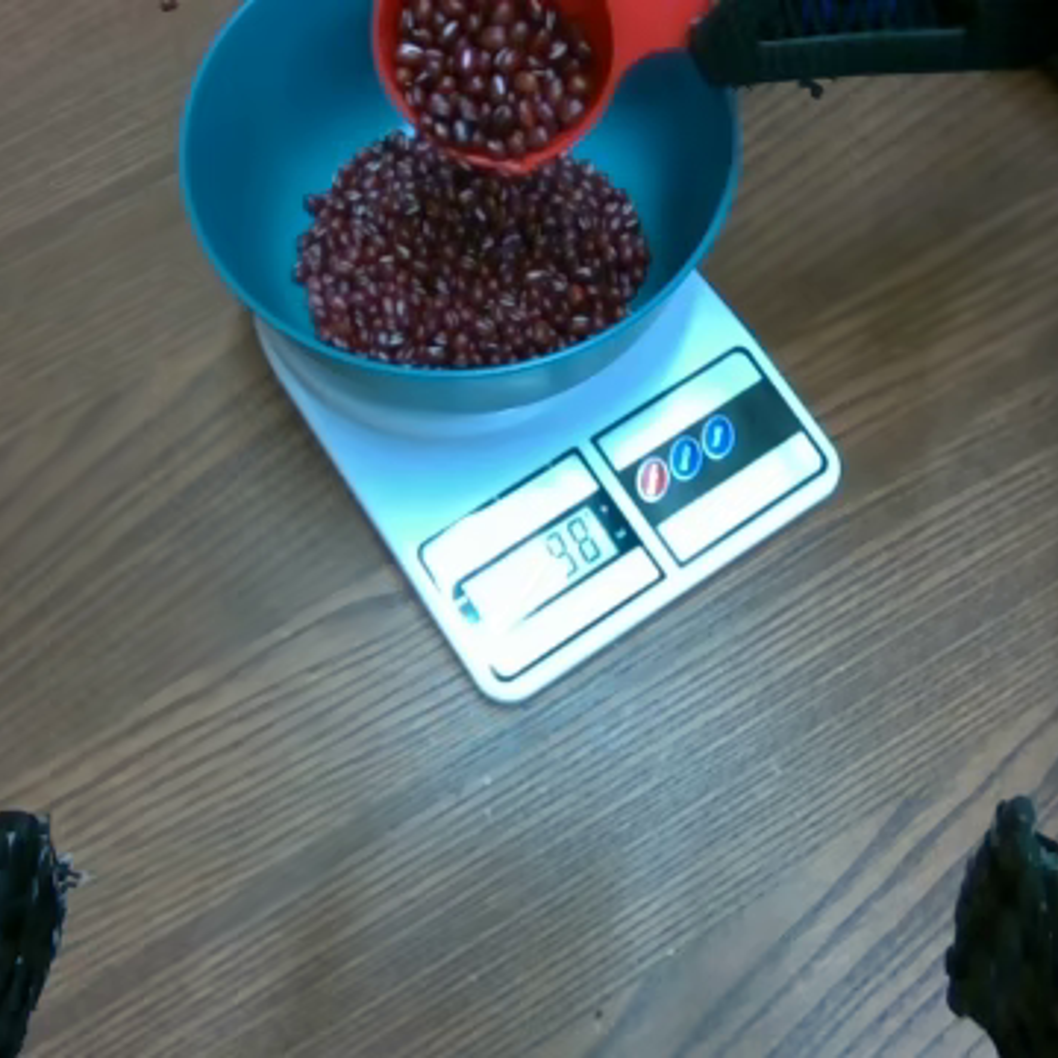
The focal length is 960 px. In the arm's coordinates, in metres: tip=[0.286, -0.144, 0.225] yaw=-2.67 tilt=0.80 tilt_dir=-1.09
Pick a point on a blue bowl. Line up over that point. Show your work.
Blue bowl: pixel (289, 107)
Spot straight below the gripper: (529, 872)
Error right in the picture: about -0.080 m
Error up in the picture: about 0.241 m
Picture right, in the arm's axes = (cos(yaw), sin(yaw)) = (cos(-2.67), sin(-2.67)) = (-0.891, -0.454)
Picture up, in the arm's axes = (-sin(yaw), cos(yaw)) = (0.454, -0.891)
Move = error right * picture right + error up * picture up = -0.080 * (-0.891, -0.454) + 0.241 * (0.454, -0.891) = (0.181, -0.178) m
Target = tip + move = (0.286, -0.144) + (0.181, -0.178) = (0.467, -0.322) m
Distance to move = sqrt(0.181^2 + (-0.178)^2) = 0.254 m
Lined up to begin with (within 0.02 m)? 0.254 >= 0.02, so no
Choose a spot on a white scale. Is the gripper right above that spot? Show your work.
White scale: pixel (562, 509)
Spot straight below the gripper: (529, 872)
Error right in the picture: about 0.012 m
Error up in the picture: about 0.120 m
Picture right, in the arm's axes = (cos(yaw), sin(yaw)) = (cos(-2.67), sin(-2.67)) = (-0.891, -0.454)
Picture up, in the arm's axes = (-sin(yaw), cos(yaw)) = (0.454, -0.891)
Move = error right * picture right + error up * picture up = 0.012 * (-0.891, -0.454) + 0.120 * (0.454, -0.891) = (0.044, -0.112) m
Target = tip + move = (0.286, -0.144) + (0.044, -0.112) = (0.330, -0.256) m
Distance to move = sqrt(0.044^2 + (-0.112)^2) = 0.120 m
Lined up (within 0.02 m)? 0.120 >= 0.02, so no
